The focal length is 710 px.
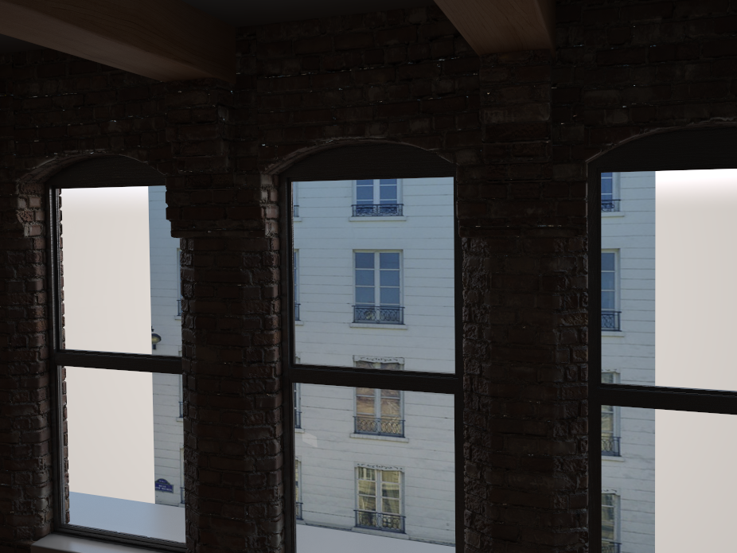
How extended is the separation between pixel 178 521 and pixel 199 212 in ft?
5.58

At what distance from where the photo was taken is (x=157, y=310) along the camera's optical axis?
151 inches

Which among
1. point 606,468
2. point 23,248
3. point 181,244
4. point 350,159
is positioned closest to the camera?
point 606,468

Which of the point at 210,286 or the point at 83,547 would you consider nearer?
the point at 210,286

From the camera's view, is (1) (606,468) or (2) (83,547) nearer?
(1) (606,468)

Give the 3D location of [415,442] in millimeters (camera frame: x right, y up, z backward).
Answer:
(224, -783, -3394)

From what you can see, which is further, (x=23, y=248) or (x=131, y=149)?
(x=23, y=248)

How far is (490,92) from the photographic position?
2763 millimetres

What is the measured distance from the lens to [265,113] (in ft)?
10.7

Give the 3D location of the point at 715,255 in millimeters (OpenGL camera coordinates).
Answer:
(1437, 87, -2932)

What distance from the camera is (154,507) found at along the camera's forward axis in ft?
12.8

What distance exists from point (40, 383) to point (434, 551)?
234 cm

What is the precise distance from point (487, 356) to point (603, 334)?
0.52m

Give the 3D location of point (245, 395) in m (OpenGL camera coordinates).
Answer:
(-0.60, -0.58, -3.48)

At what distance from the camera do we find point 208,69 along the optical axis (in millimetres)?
3068

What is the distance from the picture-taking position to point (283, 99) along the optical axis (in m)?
3.23

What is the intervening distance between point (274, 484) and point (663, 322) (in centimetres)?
198

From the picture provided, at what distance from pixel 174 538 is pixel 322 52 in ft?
8.76

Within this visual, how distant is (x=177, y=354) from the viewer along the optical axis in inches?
150

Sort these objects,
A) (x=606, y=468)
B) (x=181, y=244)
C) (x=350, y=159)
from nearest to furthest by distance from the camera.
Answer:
(x=606, y=468) < (x=350, y=159) < (x=181, y=244)

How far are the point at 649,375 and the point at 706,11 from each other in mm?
1489

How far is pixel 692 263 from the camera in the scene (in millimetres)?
2962

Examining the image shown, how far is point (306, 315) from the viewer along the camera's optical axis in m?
3.55
